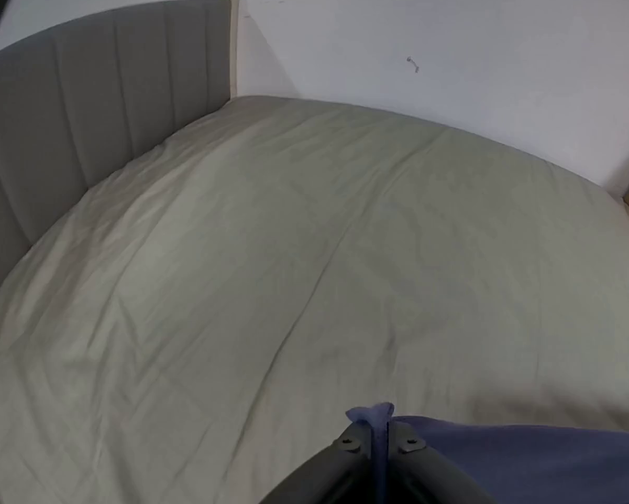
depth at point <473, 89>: 75.4 cm
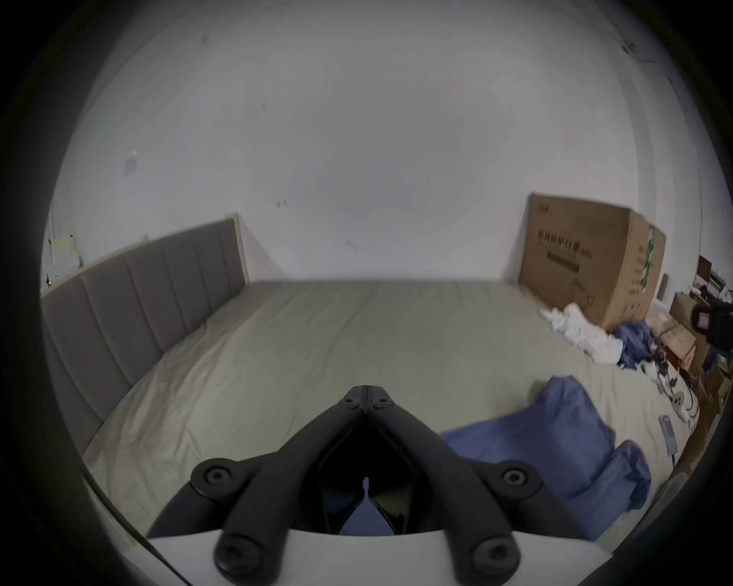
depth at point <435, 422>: 34.8 cm
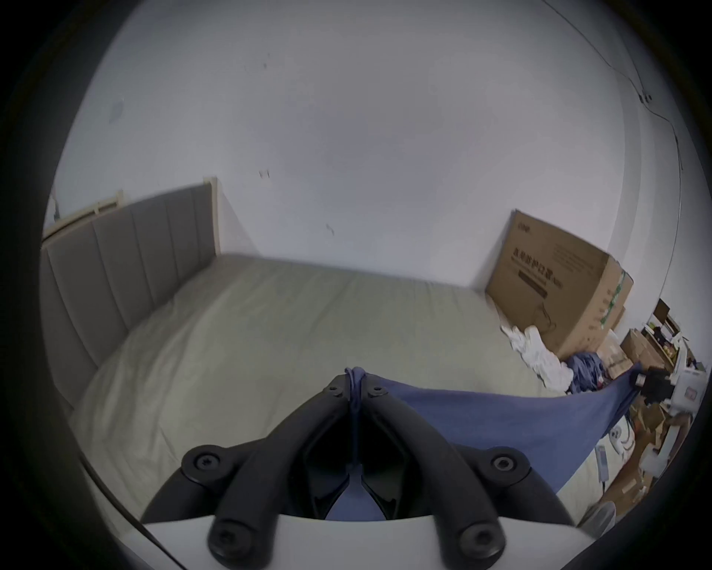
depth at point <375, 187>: 85.1 cm
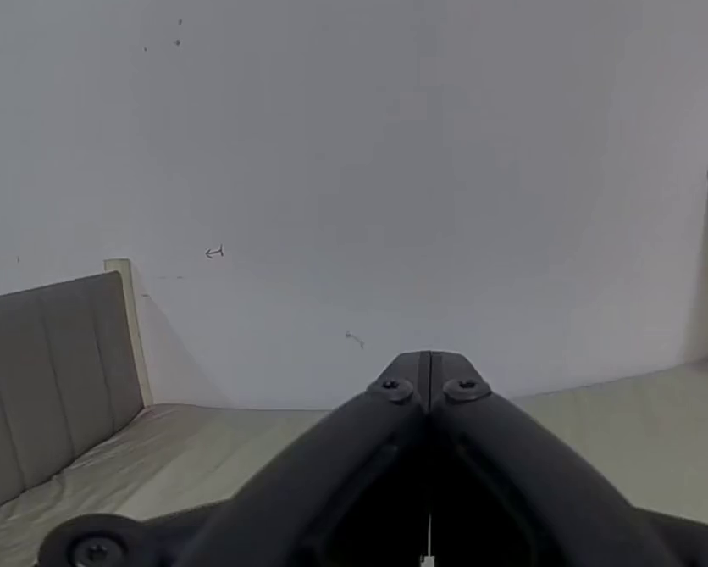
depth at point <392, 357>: 114.6 cm
